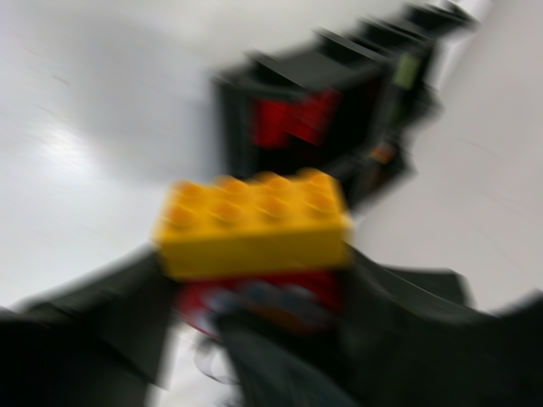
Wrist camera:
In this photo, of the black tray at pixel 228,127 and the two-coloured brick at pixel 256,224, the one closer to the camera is the two-coloured brick.
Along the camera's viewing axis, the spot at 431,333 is 2 inches out.
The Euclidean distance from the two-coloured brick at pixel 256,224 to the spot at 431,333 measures 3 inches.
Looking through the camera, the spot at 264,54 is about 12 inches away.
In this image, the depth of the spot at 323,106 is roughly 15 inches.
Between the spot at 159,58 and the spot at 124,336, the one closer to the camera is the spot at 124,336.
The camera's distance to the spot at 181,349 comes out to 22 inches.
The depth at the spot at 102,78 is 9 inches.
